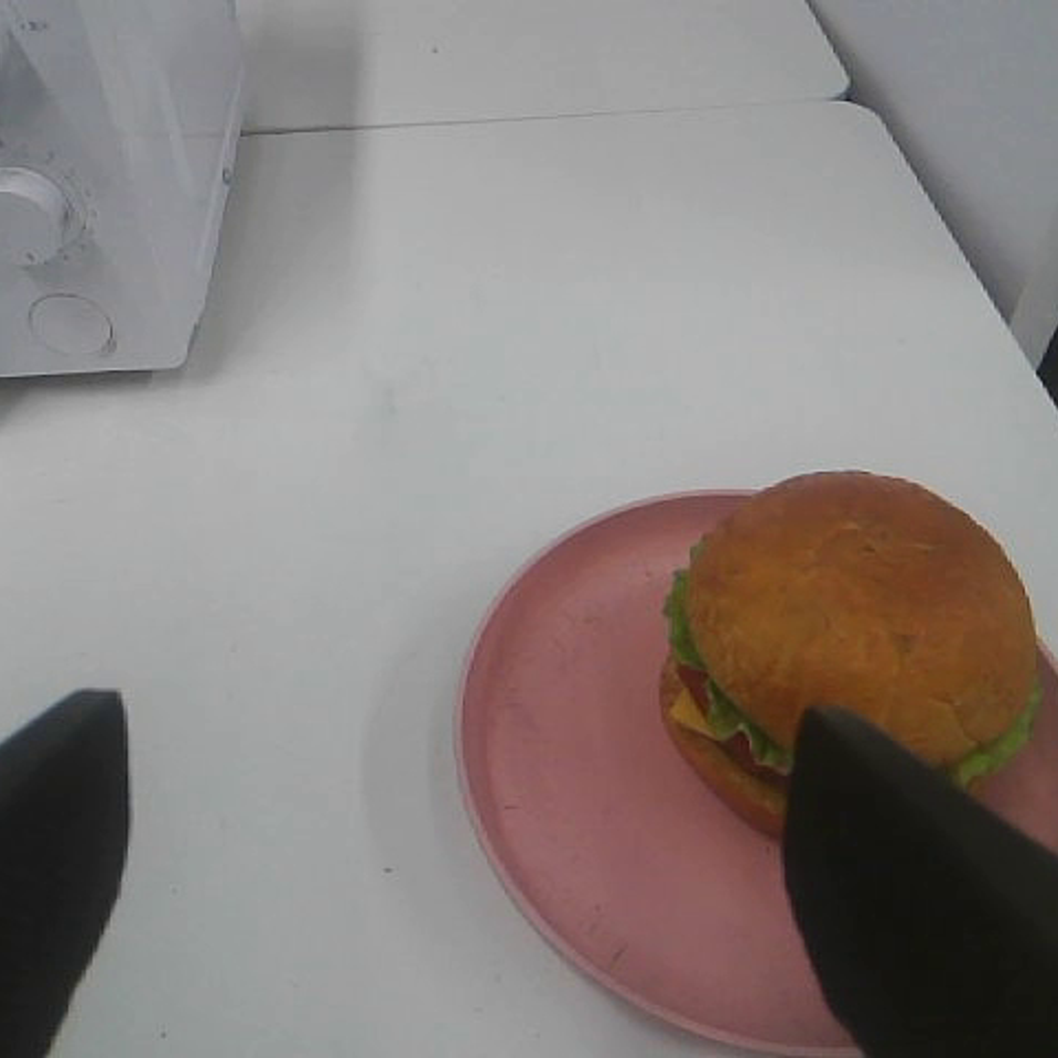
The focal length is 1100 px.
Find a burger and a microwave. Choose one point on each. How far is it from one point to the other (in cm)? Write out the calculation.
Burger: pixel (856, 640), depth ≈ 28.8 cm
Microwave: pixel (54, 179), depth ≈ 44.8 cm
Difference in the image plane ≈ 31.4 cm
Depth difference = 44.8 − 28.8 = 16.0 cm
Distance = √(difference in the image plane² + depth difference²) = √(31.4² + 16.0²) = 35.2 cm
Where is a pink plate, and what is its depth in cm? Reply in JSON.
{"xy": [580, 772], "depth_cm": 35.5}
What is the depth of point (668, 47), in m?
0.714
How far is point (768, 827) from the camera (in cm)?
33.0
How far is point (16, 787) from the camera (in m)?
0.097
